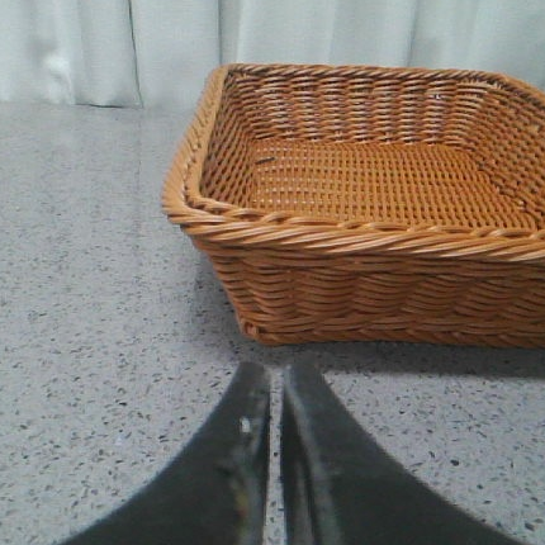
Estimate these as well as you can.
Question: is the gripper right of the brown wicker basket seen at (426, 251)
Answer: Nope

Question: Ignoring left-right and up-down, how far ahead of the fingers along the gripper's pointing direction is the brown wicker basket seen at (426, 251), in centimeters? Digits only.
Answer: 10

